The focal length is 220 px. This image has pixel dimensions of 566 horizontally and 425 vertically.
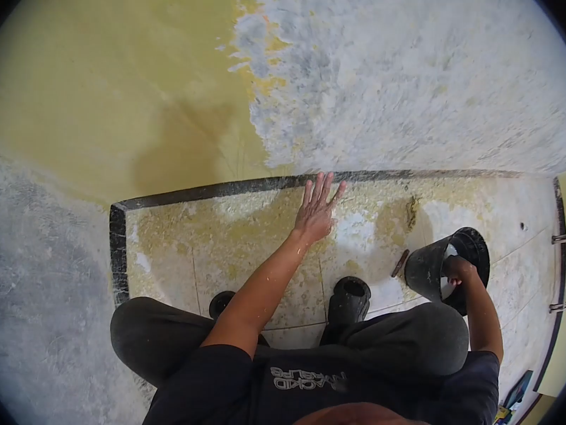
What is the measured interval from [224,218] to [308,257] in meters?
0.287

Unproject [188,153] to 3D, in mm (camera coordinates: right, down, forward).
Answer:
(-194, -121, 404)

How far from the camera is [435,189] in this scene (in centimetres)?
67.8

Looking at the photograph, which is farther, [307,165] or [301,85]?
[307,165]

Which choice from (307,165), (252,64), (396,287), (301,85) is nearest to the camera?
(252,64)

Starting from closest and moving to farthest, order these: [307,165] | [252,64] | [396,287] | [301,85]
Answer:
[252,64], [301,85], [307,165], [396,287]

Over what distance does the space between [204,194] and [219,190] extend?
0.170 feet

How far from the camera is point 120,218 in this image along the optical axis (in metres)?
0.636

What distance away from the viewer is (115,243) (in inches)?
23.04

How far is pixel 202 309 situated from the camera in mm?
610

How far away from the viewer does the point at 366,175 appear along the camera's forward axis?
2.053 feet

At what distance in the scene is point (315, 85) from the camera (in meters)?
0.259

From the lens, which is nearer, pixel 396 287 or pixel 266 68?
pixel 266 68

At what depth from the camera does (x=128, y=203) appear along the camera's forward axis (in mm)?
614

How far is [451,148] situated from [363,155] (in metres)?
0.272

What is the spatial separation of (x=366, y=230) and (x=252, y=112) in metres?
0.515

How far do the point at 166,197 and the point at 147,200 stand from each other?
80 millimetres

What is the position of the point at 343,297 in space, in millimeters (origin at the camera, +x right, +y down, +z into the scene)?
(172, 241, 567)

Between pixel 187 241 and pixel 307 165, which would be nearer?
pixel 307 165

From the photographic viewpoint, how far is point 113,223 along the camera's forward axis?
59.2 centimetres

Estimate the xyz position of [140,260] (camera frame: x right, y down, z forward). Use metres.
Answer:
(-0.500, 0.169, 0.634)

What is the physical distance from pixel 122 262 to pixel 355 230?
81.6 cm

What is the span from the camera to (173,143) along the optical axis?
35.4cm
